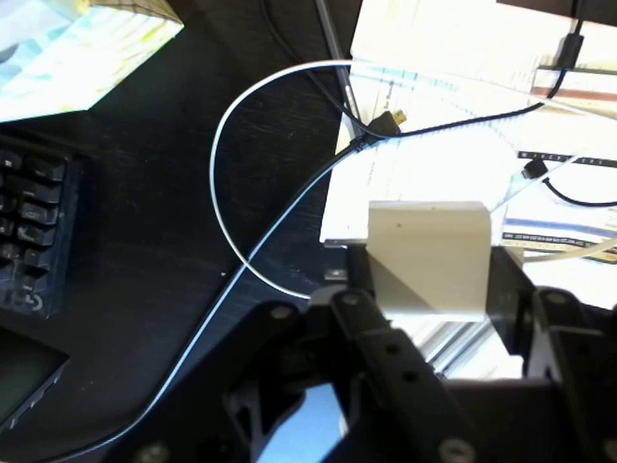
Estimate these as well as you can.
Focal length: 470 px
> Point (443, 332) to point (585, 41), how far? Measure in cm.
Somewhere around 26.7 cm.
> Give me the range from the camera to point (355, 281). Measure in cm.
I'd say 14.6 cm.
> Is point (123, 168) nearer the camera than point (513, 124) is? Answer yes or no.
no
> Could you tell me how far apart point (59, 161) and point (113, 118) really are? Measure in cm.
approx 5.6 cm
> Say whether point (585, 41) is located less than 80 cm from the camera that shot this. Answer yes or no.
yes
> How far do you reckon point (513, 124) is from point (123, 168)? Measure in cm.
Straight line: 33.4 cm.
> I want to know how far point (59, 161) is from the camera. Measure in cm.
I'd estimate 40.6 cm.
